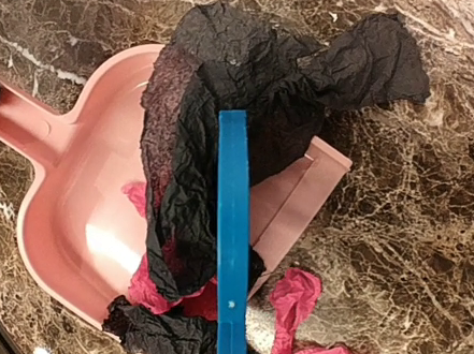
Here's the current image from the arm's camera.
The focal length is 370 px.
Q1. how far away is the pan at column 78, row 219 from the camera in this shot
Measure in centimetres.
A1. 18.5

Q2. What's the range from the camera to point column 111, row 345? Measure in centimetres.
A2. 20.7

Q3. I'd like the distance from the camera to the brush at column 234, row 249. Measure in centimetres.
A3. 8.9

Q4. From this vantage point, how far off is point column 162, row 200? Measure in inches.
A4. 5.8

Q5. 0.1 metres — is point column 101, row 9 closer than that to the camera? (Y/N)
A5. N.

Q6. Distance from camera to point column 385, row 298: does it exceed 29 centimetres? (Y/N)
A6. N.

